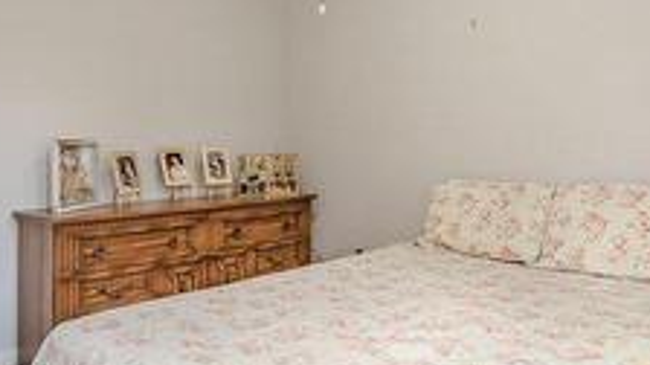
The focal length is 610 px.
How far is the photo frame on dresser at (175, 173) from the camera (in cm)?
374.0
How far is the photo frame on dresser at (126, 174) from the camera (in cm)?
348.0
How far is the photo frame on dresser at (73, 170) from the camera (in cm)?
324.8
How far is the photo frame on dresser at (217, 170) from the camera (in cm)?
396.5
